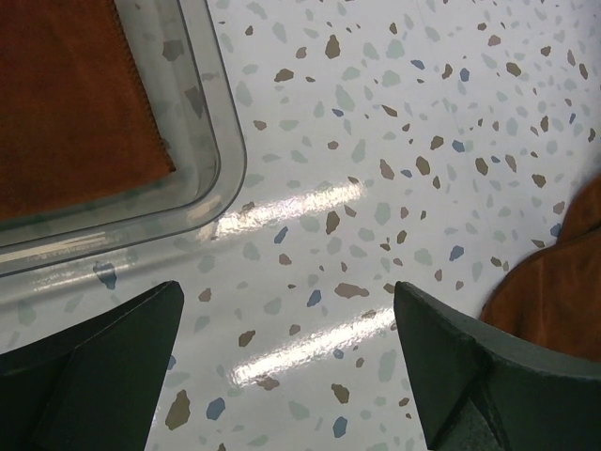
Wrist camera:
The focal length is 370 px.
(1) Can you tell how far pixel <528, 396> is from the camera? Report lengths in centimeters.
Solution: about 6.1 centimeters
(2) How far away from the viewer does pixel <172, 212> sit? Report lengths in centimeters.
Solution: about 19.1 centimeters
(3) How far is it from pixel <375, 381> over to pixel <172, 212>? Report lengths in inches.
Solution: about 8.6 inches
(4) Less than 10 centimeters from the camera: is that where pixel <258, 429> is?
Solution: nope
